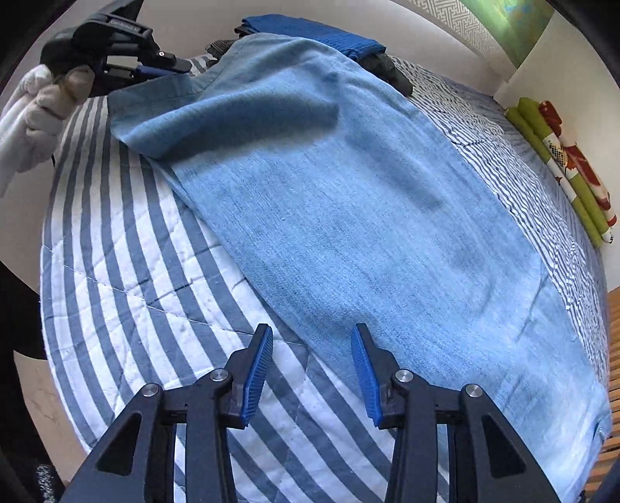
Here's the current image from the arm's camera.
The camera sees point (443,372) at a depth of 11.4 centimeters.
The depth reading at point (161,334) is 11.9 centimeters.
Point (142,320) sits 11.8 centimeters from the camera.
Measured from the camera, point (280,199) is 14.7 centimeters away.
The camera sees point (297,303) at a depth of 12.8 centimeters.
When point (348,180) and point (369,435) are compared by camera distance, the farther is point (348,180).
